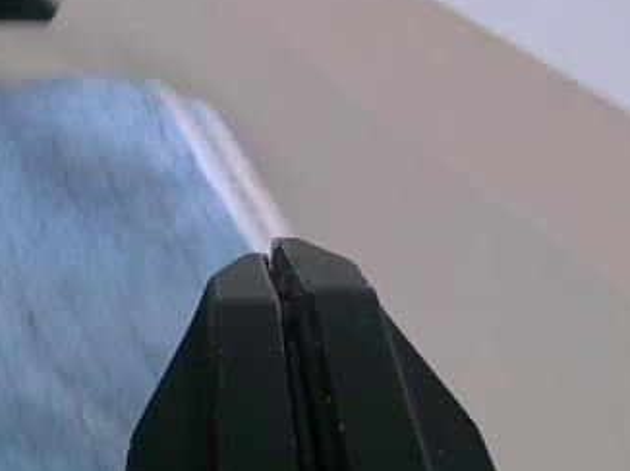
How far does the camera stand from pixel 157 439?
63mm

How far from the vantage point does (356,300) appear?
2.99 inches

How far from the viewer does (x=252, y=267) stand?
0.283 feet

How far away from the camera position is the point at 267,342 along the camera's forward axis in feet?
0.23

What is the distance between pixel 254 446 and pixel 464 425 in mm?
19

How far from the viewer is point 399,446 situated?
0.06 metres

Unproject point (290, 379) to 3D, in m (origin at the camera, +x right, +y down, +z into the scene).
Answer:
(-0.002, 0.013, 0.070)

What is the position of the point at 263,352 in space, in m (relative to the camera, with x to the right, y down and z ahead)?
(-0.005, 0.011, 0.069)

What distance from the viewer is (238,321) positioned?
7.2 cm

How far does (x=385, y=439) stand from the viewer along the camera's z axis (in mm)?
63

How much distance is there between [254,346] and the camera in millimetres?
70

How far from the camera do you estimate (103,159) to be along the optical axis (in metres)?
0.23

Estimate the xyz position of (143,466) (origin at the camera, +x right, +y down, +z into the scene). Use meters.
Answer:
(-0.014, 0.019, 0.061)
